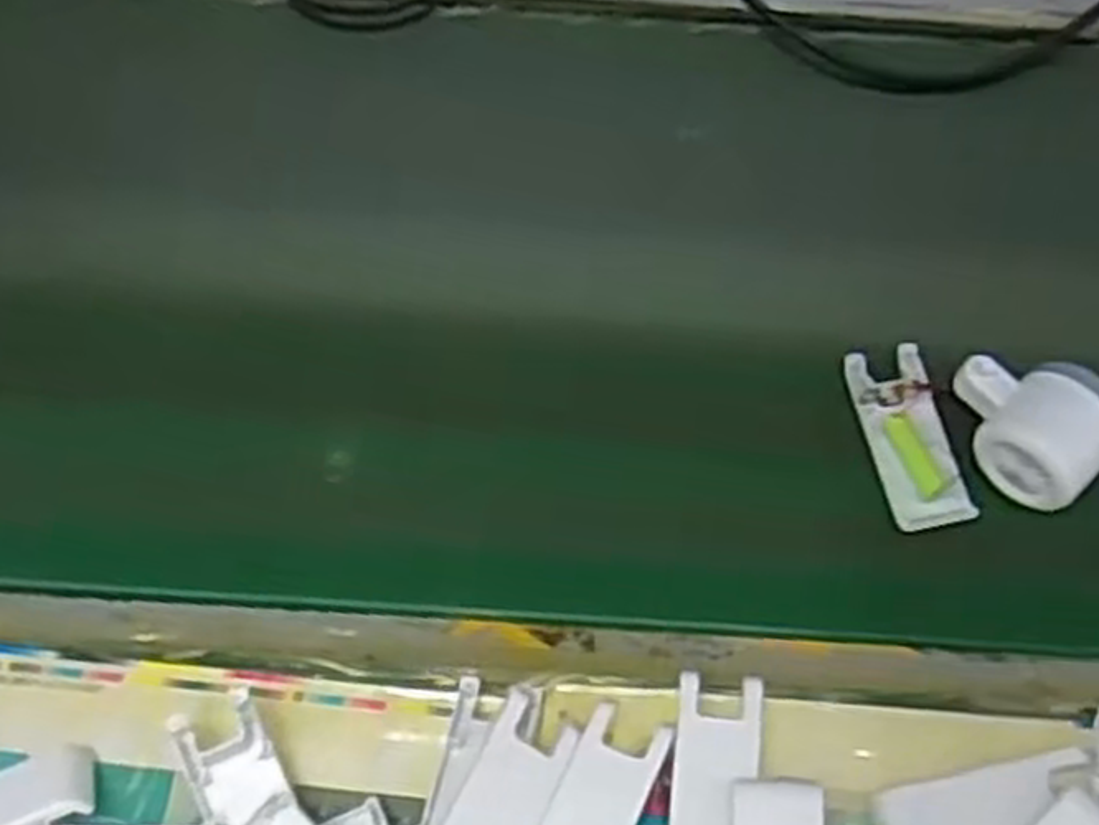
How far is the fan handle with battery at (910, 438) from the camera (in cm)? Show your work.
Endpoints: (860, 353), (926, 531)
True size ≈ 9.9 cm
Apparent size = sqrt((926 - 860)^2 + (531 - 353)^2) = 190 px
Focal length ≈ 1270 px
Distance = focal length * true size / apparent size = 1270 * 9.9 / 190 = 66.2 cm
